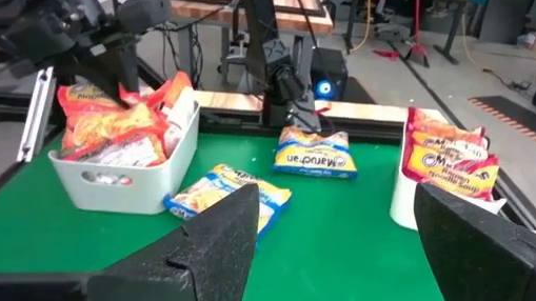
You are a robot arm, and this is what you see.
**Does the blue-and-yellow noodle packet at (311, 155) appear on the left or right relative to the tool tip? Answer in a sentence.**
Relative to my fingers, the blue-and-yellow noodle packet at (311, 155) is on my left.

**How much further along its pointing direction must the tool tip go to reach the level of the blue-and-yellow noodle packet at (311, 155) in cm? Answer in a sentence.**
For the fingertips to be even with the blue-and-yellow noodle packet at (311, 155), the arm must advance 41cm.

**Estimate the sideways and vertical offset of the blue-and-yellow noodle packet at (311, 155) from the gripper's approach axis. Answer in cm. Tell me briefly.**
Move 1cm left and 15cm down.

